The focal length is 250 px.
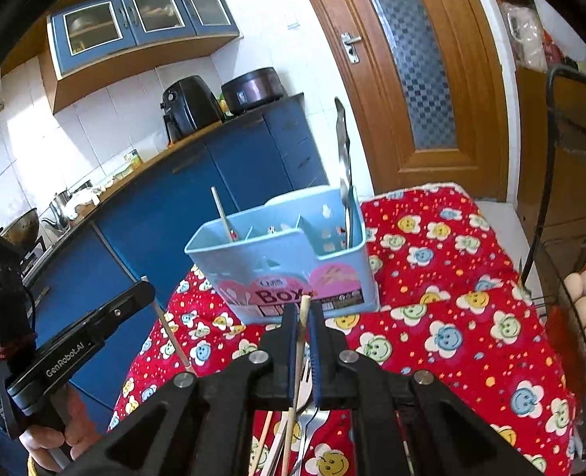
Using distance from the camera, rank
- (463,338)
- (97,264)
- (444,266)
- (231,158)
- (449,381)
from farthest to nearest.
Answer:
(231,158)
(97,264)
(444,266)
(463,338)
(449,381)

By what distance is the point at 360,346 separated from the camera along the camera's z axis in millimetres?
229

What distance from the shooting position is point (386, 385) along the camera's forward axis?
61 millimetres

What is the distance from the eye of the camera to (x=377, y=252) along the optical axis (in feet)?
1.14

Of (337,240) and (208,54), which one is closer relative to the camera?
(337,240)

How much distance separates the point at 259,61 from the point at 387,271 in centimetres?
148.8

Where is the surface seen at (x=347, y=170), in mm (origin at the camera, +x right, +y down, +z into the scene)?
(52, -65, 224)

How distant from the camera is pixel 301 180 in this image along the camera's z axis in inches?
51.48

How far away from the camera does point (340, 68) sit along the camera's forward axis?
1045mm

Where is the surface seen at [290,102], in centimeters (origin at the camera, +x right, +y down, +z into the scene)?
(-1.8, -75.2, 120.4)

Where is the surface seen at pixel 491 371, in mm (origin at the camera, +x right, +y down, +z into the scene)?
(179, 119, 140)

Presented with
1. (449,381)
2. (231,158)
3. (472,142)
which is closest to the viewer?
(449,381)

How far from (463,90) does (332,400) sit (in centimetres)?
137.5

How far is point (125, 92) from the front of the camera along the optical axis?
2.844ft

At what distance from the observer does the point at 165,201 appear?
2.185 ft

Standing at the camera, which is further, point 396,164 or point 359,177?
point 359,177

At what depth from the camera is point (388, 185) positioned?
1.38 m

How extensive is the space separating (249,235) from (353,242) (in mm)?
120

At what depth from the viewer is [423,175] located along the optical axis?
1229mm

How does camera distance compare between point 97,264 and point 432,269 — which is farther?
point 97,264

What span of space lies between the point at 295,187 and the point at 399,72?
2.749ft

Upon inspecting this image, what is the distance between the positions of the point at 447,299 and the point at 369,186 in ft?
4.47

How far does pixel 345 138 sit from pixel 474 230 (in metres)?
0.24
